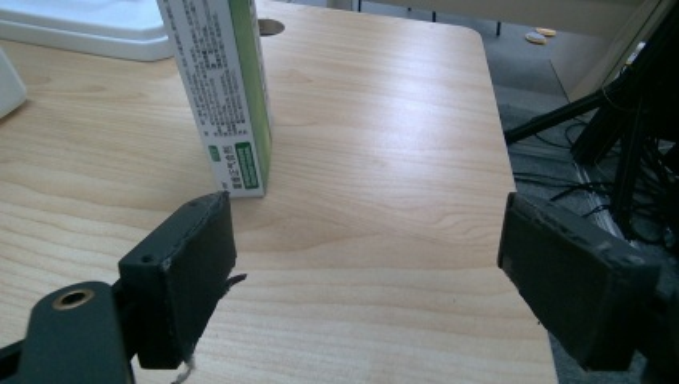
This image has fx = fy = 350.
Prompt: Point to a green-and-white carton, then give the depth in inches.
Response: 228,96, 6.4 inches

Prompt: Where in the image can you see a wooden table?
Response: 385,144

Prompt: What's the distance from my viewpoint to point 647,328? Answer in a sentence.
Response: I'd estimate 2.4 inches.

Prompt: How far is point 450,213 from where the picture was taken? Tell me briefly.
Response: 8.5 inches from the camera.

